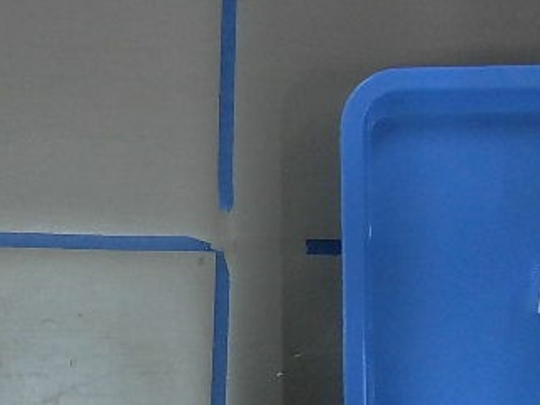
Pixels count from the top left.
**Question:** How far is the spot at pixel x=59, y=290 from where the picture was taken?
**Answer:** 20.5 in

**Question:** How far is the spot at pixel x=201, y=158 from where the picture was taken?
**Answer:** 21.0 in

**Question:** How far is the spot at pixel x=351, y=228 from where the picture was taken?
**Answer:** 19.9 in

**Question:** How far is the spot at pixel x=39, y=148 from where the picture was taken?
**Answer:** 20.6 in

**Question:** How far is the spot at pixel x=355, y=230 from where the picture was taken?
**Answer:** 19.9 in

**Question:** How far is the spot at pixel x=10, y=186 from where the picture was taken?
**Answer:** 20.5 in

